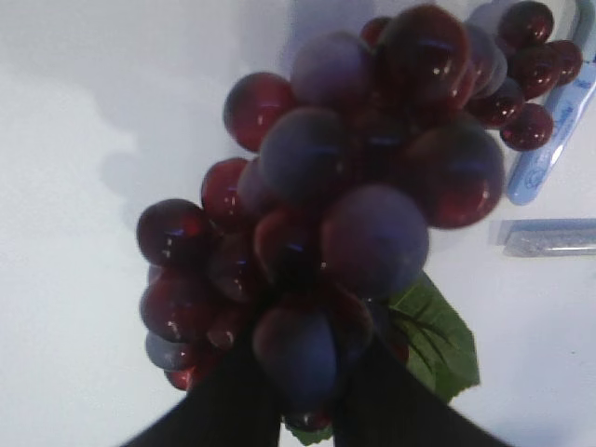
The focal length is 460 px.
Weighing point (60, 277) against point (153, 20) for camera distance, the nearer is point (153, 20).
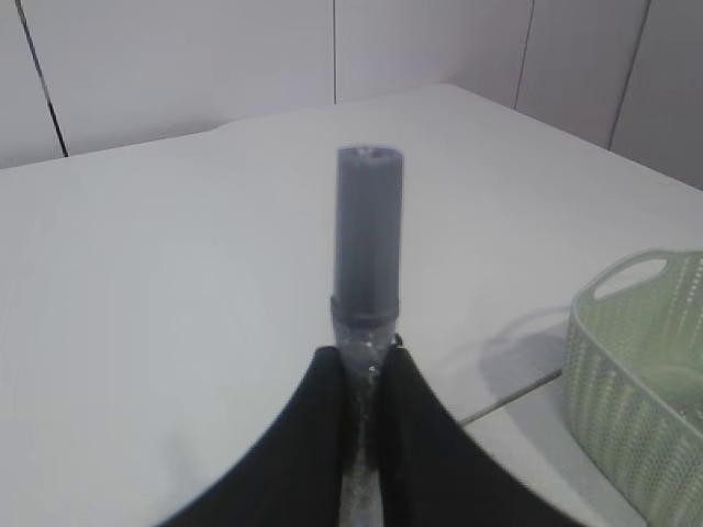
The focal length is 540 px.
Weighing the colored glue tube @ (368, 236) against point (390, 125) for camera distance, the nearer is the colored glue tube @ (368, 236).
